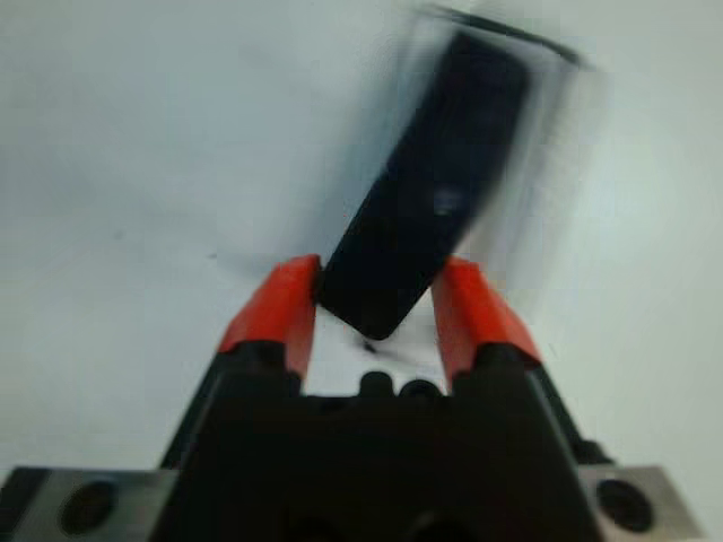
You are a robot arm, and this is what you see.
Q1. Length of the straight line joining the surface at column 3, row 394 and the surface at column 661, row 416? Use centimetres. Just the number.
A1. 30.1

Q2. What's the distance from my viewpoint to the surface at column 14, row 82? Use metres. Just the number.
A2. 0.116

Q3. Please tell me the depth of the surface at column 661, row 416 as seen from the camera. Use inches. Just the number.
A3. 5.9

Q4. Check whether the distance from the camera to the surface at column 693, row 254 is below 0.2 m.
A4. yes

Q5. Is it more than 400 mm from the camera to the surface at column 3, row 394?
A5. no

